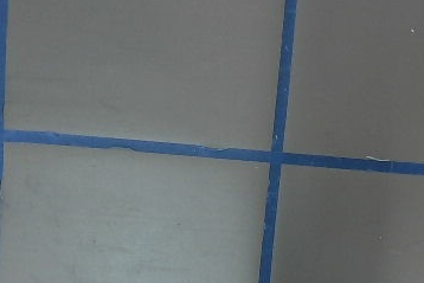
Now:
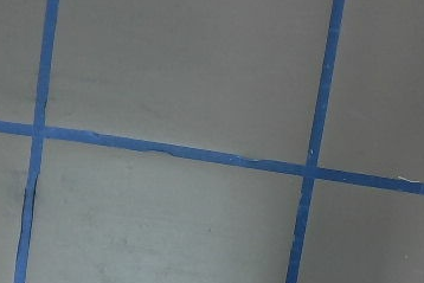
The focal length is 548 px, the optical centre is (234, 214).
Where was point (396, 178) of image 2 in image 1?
[364, 158]
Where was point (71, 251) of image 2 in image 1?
[41, 255]
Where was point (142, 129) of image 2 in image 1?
[103, 126]
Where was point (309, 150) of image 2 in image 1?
[274, 136]
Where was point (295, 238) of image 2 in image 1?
[266, 226]
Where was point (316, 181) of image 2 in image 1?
[284, 167]
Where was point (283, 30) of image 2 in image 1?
[238, 14]
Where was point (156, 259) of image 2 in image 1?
[127, 257]
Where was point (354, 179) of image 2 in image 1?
[322, 162]
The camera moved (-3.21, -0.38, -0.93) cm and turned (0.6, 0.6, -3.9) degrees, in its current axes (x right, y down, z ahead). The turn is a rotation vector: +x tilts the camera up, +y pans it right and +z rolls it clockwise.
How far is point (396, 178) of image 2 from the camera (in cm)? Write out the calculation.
Match in image 1: (364, 158)
Lens distortion: small
Corrected for the turn = (364, 158) rotated by (-0.6, -0.6, 3.9) degrees = (361, 173)
Parallax in x = 361 − 396 = -35 px
Pixels from centre = 361 − 234 = 127 px
Depth = (focal length × move right − pixels from centre × move ahead) / parallax = (548 × (-3.21) − 127 × (-0.93)) / (-35) = (-1759.08 − (-118.11)) / (-35) = -1640.97 / (-35) = 46.9 cm
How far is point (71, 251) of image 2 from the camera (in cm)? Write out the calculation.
Match in image 1: (41, 255)
Lens distortion: small
Corrected for the turn = (41, 255) rotated by (-0.6, -0.6, 3.9) degrees = (32, 247)
Parallax in x = 32 − 71 = -39 px
Pixels from centre = 32 − 234 = -202 px
Depth = (focal length × move right − pixels from centre × move ahead) / parallax = (548 × (-3.21) − (-202) × (-0.93)) / (-39) = (-1759.08 − 187.86) / (-39) = -1946.94 / (-39) = 49.9 cm
